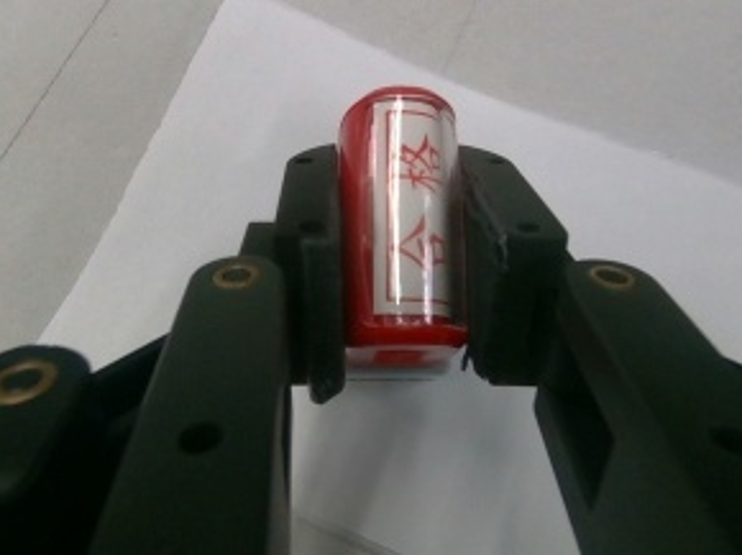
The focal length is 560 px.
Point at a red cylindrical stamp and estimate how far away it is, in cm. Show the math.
Location: (397, 134)
Endpoints: (396, 87), (407, 366)
Apparent size = √((407 − 396)² + (366 − 87)²) = 279 px
Physical size ≈ 5.2 cm
Distance = focal length × physical size / apparent size = 560 × 5.2 / 279 = 10.4 cm
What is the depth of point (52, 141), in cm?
13.8
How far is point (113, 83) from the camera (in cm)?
14.3
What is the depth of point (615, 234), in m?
0.131
